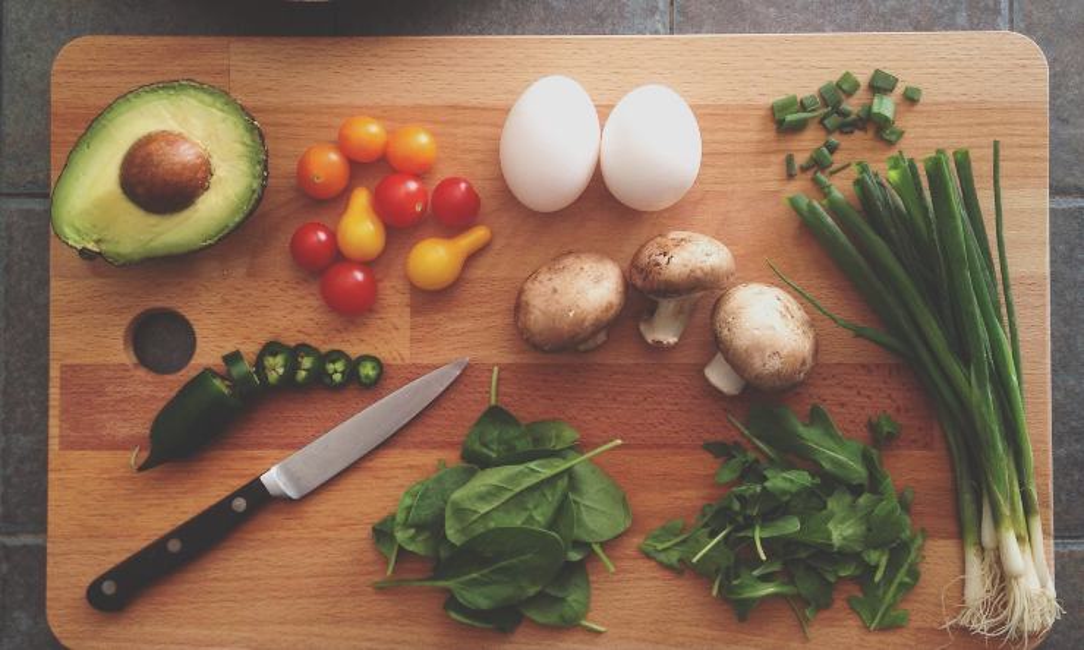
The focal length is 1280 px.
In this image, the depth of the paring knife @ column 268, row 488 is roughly 55.7 cm.
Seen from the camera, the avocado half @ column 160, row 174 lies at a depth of 50.9 cm.
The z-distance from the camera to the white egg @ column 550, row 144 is 52.4 cm.
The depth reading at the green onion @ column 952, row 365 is 54.1 cm.
